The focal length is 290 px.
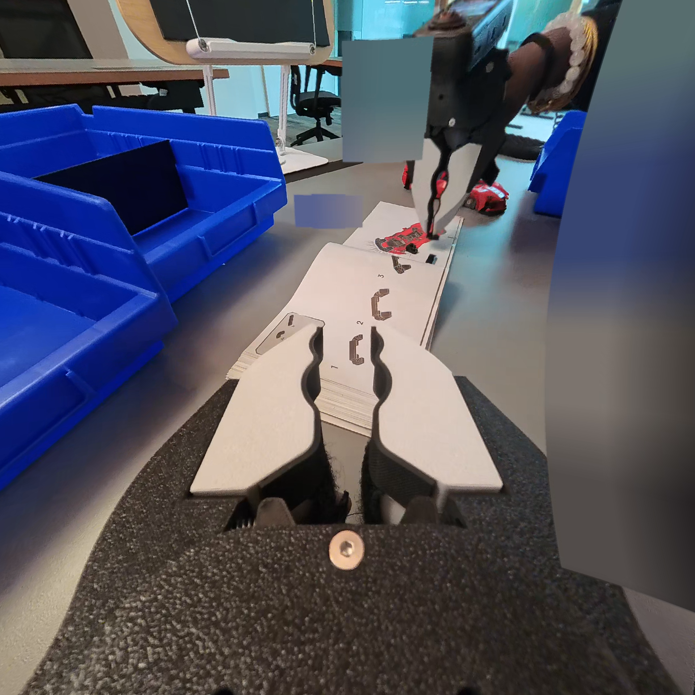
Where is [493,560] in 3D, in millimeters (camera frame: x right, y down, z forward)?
(24, 35, 48)

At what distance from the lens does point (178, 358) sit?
0.220m

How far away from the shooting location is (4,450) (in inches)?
5.11

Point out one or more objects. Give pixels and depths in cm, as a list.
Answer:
- grey tabletop (489,300): 28.2 cm
- open white instruction booklet (361,300): 25.9 cm

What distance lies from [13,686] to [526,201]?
660 millimetres

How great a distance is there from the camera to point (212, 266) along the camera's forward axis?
28.0cm

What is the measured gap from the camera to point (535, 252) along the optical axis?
354mm

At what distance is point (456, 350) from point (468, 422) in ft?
0.548

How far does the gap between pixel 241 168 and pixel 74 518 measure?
0.343 m

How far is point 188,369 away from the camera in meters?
0.213

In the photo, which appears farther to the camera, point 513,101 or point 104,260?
point 513,101

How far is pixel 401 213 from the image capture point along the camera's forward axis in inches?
16.66

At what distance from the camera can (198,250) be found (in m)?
0.242

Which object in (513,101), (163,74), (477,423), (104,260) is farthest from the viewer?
(163,74)

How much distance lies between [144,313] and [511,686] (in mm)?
207

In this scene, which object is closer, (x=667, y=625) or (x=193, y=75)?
(x=667, y=625)

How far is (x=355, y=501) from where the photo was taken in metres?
0.154

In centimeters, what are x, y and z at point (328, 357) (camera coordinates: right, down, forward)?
(-1.4, 0.8, 22.1)
